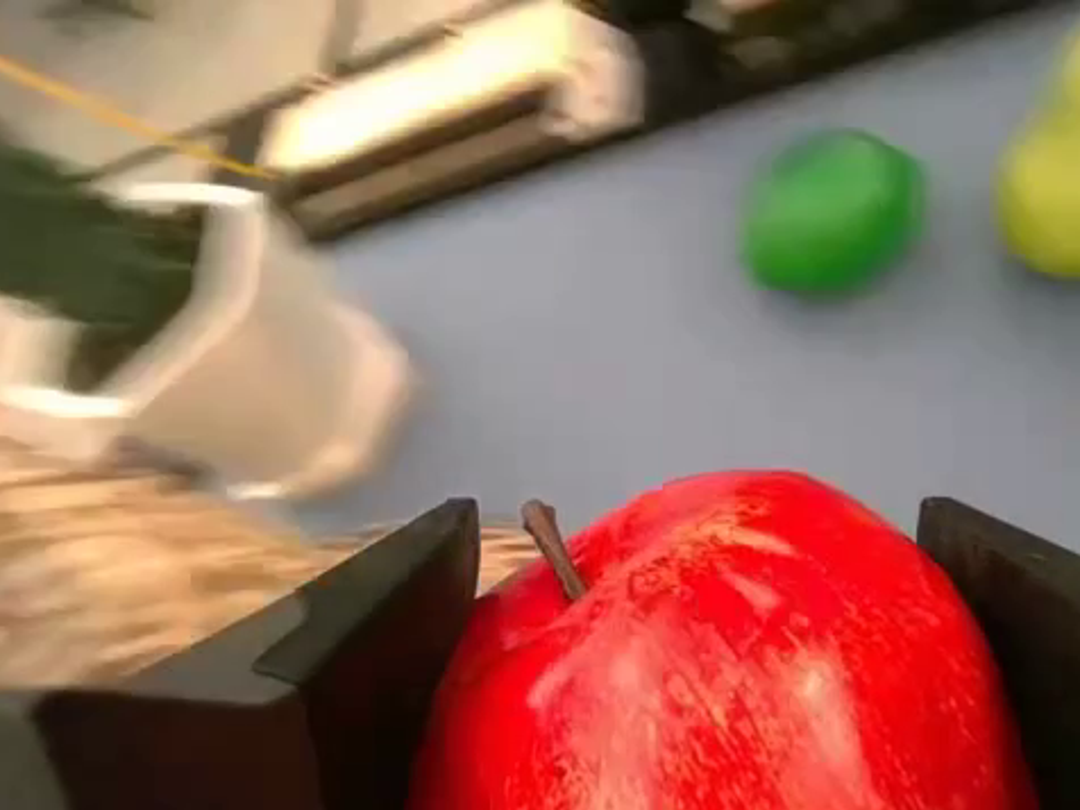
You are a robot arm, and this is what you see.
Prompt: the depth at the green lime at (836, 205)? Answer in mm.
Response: ~313 mm

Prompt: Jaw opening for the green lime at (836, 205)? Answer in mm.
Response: ~76 mm

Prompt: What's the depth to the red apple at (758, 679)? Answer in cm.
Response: ~6.6 cm

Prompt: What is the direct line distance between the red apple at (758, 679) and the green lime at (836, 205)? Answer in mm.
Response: ~282 mm

